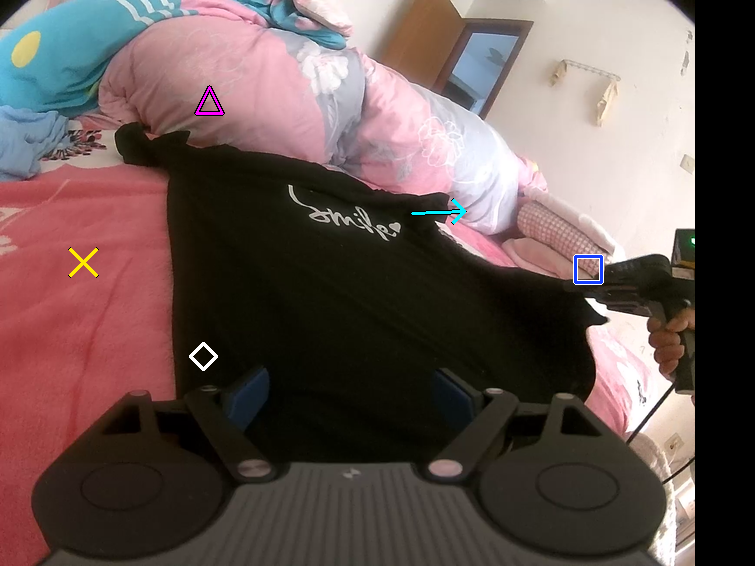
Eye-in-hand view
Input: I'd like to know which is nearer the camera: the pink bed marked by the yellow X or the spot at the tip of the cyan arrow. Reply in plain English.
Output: the pink bed marked by the yellow X
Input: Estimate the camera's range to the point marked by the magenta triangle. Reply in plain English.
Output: Depth: 36.2 centimetres.
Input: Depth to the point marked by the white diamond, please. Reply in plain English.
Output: Depth: 14.2 centimetres.
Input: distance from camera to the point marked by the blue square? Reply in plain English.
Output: About 57.1 centimetres from the camera.
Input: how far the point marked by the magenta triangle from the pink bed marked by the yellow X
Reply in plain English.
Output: About 33.8 centimetres.
